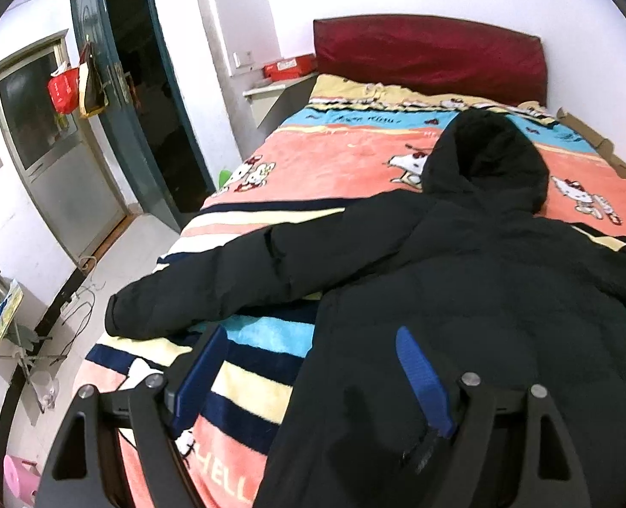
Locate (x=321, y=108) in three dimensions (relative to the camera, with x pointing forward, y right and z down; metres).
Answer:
(1.160, 0.043, -0.727)

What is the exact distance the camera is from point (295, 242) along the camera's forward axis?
355mm

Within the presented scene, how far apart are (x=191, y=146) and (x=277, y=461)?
4.817 ft

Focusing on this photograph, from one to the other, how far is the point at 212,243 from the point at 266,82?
1.229 meters

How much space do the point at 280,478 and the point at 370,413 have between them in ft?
0.322

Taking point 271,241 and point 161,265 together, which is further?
point 161,265

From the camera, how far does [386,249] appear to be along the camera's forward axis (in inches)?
13.50

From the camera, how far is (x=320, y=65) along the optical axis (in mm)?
1264

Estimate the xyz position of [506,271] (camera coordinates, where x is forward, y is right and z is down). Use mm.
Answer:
(305, 281, 25)

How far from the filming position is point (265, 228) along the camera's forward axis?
0.388 meters

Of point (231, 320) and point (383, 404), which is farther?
point (231, 320)

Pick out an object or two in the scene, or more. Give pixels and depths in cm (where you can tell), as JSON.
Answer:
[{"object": "dark red headboard", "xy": [431, 54], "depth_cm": 103.3}, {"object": "large black hooded puffer jacket", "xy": [466, 293], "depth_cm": 28.7}, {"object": "open door", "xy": [125, 126], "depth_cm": 95.2}, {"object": "bedside shelf", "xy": [273, 92], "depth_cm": 115.9}, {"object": "small folding table", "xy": [0, 331]}, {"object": "bed", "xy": [350, 169], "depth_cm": 60.8}]

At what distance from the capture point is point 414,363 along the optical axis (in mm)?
89

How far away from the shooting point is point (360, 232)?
365mm

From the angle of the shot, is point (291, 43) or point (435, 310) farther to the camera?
point (291, 43)

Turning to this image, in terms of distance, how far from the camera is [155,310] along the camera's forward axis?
33.2 cm

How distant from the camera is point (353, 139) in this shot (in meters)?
0.793

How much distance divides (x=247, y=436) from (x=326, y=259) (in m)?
0.231
